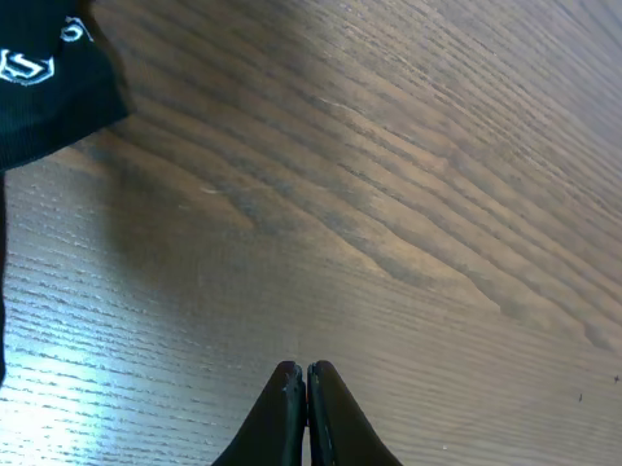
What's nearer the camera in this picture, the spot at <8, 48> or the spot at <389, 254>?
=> The spot at <8, 48>
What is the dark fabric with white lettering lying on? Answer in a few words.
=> on a brown wood-grain surface
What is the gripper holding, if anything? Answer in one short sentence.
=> The gripper is not holding anything.
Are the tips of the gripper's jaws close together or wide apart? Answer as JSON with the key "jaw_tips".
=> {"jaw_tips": "close together"}
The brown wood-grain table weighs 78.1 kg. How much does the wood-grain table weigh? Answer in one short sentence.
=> The wood-grain table weighs 78.1 kg.
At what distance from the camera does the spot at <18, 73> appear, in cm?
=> 14.2 cm
